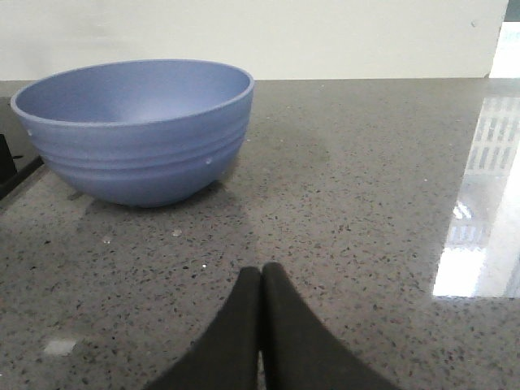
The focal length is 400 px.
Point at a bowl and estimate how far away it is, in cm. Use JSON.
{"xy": [134, 131], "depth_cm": 19.9}
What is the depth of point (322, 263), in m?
0.218
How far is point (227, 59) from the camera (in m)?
0.543
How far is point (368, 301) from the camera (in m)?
0.194
